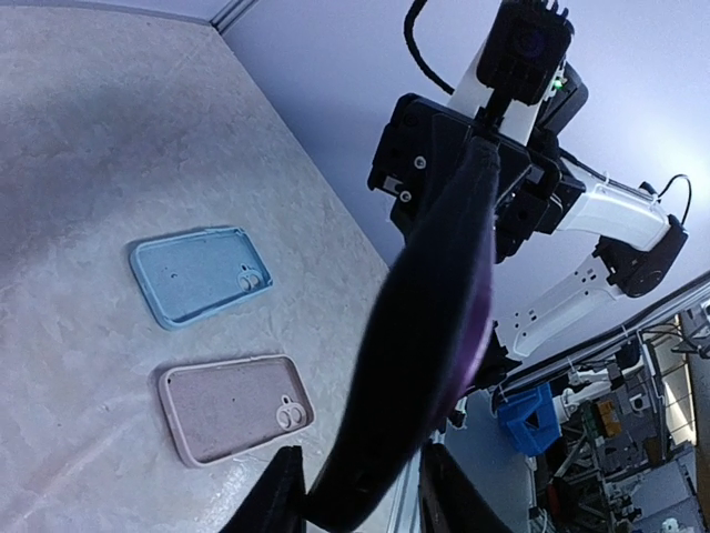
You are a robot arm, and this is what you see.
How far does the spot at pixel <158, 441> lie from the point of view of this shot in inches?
Roughly 8.9 in.

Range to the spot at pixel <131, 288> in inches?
Roughly 10.6 in.

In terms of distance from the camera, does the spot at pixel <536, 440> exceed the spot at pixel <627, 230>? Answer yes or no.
Yes.

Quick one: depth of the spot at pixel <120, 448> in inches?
Roughly 7.9 in.

